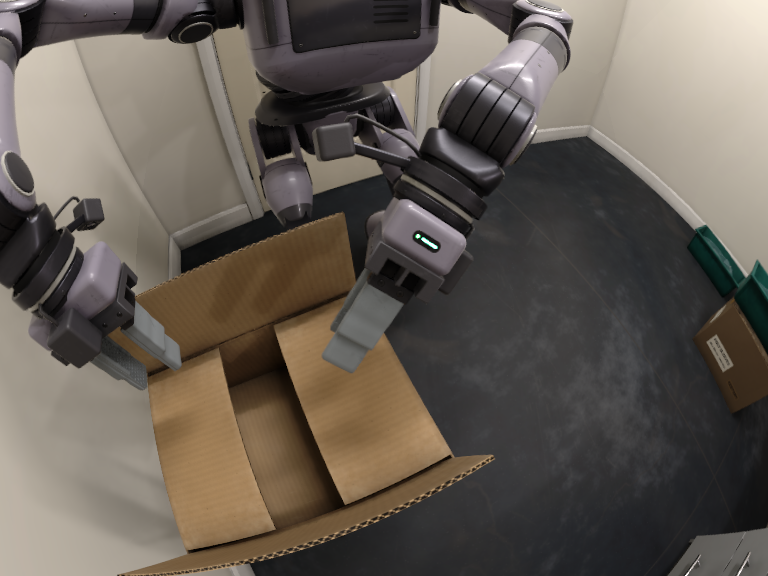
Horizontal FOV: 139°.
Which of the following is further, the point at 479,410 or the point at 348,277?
the point at 479,410

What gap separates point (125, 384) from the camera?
540 millimetres

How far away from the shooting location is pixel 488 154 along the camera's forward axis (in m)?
0.198

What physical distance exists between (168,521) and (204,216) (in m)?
1.179

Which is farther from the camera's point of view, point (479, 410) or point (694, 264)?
point (694, 264)

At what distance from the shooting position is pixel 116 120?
2.334 ft

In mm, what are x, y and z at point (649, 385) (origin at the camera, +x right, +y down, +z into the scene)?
(1010, 371, 863)

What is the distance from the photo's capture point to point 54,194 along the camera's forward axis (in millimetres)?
410

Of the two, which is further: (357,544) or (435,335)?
(435,335)

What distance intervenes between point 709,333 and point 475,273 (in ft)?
3.807

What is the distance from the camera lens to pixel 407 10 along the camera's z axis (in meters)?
0.378

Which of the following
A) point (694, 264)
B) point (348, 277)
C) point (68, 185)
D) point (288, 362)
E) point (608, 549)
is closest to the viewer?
point (288, 362)

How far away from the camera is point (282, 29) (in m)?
0.337

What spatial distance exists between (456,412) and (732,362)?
4.236 ft

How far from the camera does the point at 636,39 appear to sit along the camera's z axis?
1.148m

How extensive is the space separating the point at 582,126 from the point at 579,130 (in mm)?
46

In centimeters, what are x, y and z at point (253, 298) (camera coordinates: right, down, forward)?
(-15.1, 1.2, 34.4)

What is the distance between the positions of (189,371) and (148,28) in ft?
1.612

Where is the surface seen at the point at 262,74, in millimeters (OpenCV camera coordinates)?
(-194, -341, 399)

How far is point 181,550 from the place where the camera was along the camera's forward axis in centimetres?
40.5

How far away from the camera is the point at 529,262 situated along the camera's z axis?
119.9cm

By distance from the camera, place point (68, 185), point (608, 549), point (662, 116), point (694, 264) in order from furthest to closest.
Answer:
1. point (662, 116)
2. point (694, 264)
3. point (608, 549)
4. point (68, 185)

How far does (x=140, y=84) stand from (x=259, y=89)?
447 mm
